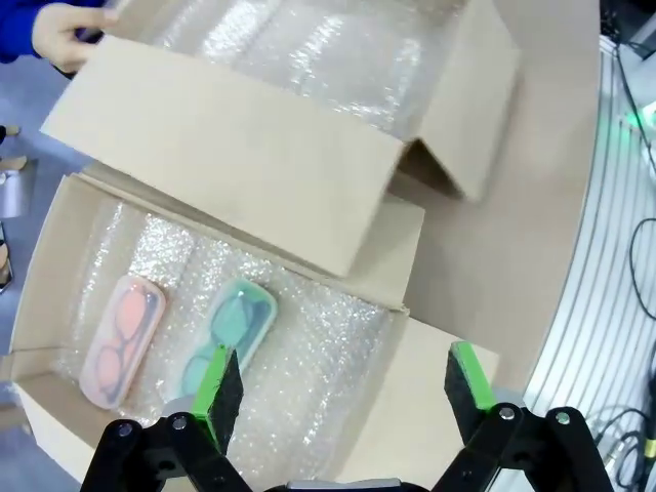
(1) Need the farther of the surface at 233,209 and the surface at 491,86 from the camera. Reply in plain English.
Solution: That's the surface at 491,86.
(2) between the mint green case at pixel 230,332 and the surface at 191,179 which is further from camera
Reply in plain English.
Solution: My answer is the mint green case at pixel 230,332.
(3) nearer the camera? the surface at 624,374 or the surface at 120,277
Reply in plain English.
Solution: That's the surface at 120,277.
(4) Tell me how far into the scene the pale pink case at pixel 122,338 sits, measured from the camera. Reply in plain English.
Solution: Its depth is about 38.0 cm.
(5) What is the depth value of the surface at 250,291? Reply in plain English.
Solution: Approximately 37.9 cm.
(6) Tell me the distance between the camera and the surface at 498,379. Reply in plain English.
Solution: 36.4 cm, roughly.
